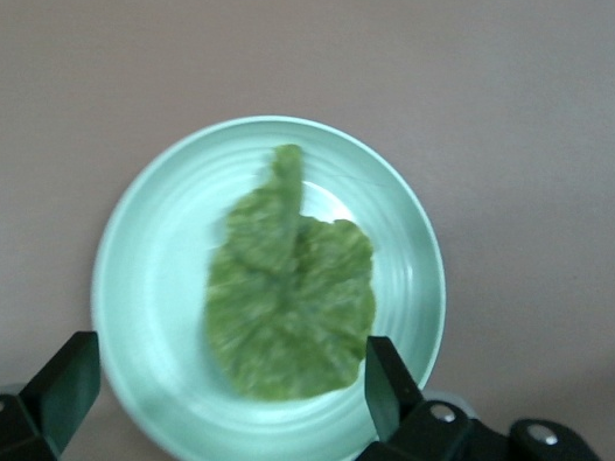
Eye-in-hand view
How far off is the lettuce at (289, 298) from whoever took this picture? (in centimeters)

25.9 cm.

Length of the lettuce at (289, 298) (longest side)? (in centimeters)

14.5 cm.

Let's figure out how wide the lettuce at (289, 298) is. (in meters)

0.095 m.

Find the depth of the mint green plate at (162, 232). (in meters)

0.259 m.

